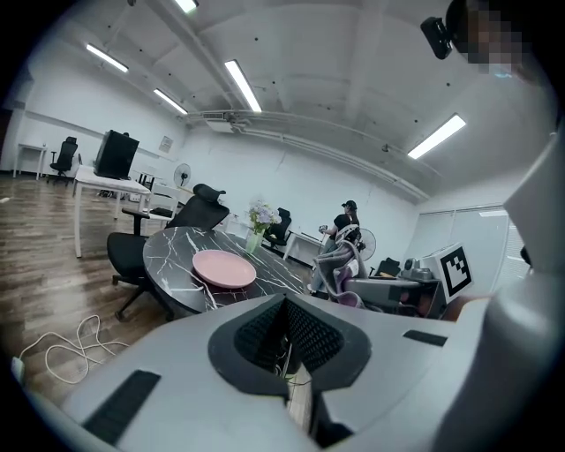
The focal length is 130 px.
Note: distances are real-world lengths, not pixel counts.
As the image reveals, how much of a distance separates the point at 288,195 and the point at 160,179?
15.311 feet

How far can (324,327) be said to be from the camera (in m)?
0.06

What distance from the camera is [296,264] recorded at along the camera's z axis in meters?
3.19

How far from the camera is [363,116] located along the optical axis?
2250 millimetres

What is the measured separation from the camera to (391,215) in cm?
272.9

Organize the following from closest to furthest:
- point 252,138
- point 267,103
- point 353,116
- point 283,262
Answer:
point 283,262 → point 353,116 → point 267,103 → point 252,138

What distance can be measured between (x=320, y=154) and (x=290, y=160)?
32.77 inches

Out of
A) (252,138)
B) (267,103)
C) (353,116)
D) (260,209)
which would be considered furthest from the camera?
(252,138)

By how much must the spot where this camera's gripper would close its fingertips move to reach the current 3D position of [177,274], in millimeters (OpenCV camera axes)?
(-339, 98, 244)

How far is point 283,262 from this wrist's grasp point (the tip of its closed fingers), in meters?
0.79

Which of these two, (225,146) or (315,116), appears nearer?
(315,116)

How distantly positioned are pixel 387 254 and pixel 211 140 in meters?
6.44

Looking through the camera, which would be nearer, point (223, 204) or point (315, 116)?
point (315, 116)

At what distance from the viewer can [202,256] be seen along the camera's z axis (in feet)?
1.63

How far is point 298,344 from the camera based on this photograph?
0.256ft

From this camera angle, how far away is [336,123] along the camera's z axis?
2668 millimetres

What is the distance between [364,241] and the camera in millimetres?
2655

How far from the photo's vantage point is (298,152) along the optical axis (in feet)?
11.02

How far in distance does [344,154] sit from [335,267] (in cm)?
324.6

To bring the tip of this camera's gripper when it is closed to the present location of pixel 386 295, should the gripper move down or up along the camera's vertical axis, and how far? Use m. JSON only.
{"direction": "down", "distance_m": 0.033}

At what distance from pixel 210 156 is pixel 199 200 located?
12.676ft

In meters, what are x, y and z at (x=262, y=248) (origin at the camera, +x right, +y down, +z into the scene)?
(-0.140, 0.164, 1.003)

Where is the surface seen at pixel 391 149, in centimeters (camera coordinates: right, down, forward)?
(216.6, -152.2, 195.6)

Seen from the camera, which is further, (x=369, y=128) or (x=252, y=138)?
(x=252, y=138)

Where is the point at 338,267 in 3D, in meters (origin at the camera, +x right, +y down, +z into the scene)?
(0.081, 0.058, 0.175)

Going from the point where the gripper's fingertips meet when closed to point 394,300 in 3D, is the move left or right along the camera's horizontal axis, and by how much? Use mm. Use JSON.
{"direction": "right", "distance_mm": 133}

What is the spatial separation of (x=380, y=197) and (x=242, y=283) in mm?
3649
